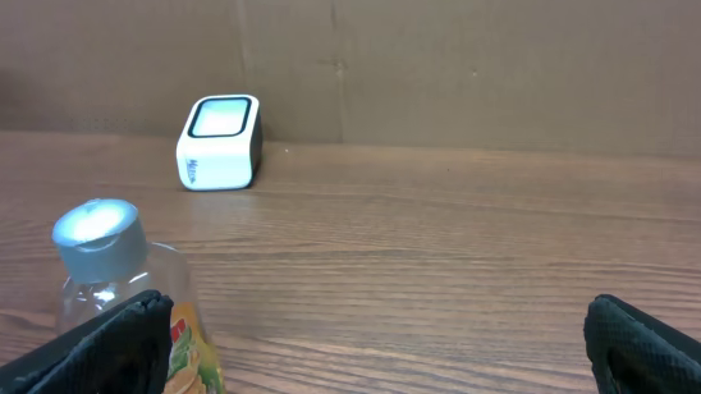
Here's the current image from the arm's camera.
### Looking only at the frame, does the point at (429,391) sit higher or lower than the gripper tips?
Lower.

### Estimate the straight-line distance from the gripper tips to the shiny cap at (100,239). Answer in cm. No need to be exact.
~14 centimeters.

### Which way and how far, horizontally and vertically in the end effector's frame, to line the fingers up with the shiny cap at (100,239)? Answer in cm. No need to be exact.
Left by 12 centimeters; down by 3 centimeters.

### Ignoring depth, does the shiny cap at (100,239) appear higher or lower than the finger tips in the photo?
Higher.

